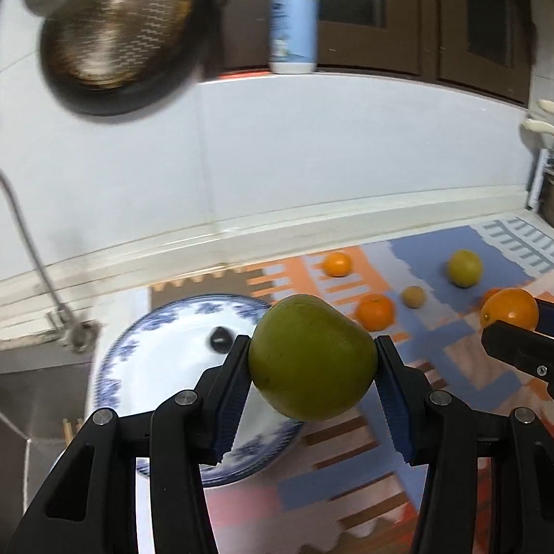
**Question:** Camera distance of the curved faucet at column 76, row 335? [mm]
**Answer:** That's 275 millimetres.

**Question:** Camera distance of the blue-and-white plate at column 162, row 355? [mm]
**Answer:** That's 265 millimetres.

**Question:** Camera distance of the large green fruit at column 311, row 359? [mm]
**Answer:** That's 95 millimetres.

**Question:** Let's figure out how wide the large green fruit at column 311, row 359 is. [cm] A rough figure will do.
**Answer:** I'd say 5 centimetres.

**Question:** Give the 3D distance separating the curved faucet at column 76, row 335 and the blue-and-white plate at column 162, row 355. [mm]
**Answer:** It's about 141 millimetres.

